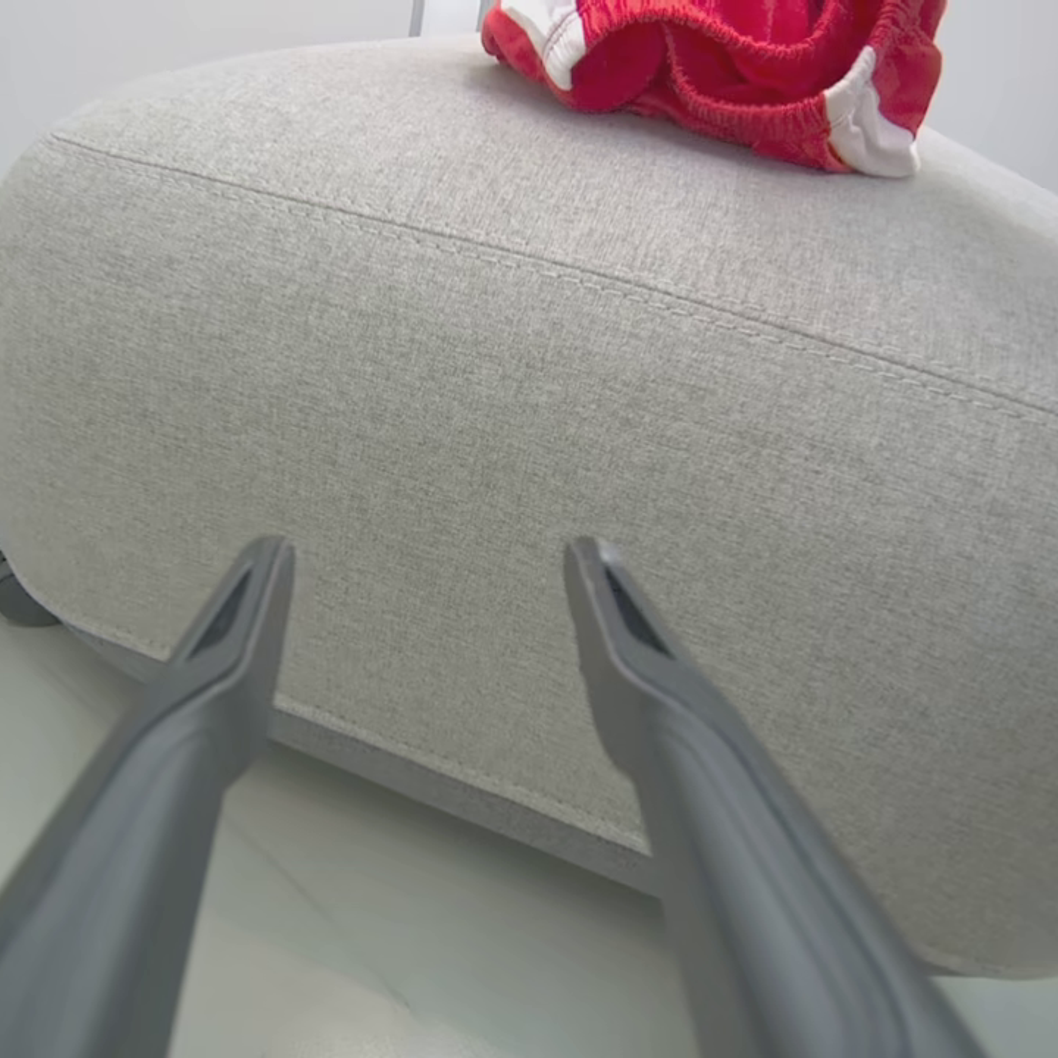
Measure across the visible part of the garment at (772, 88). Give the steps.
Actual span ≈ 13.2 cm
Opposite edges: (550, 88), (933, 88)
Span in pixels = 933 − 550 = 383 px
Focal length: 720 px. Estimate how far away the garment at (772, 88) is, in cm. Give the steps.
Distance = focal length × actual span ÷ span in pixels = 720 × 13.2 ÷ 383 = 24.8 cm
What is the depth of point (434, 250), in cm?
22.6
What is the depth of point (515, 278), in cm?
22.1
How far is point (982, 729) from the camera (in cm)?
21.7
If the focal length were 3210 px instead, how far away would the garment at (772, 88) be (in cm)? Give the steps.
Distance = focal length × actual span ÷ span in pixels = 3210 × 13.2 ÷ 383 = 110.6 cm
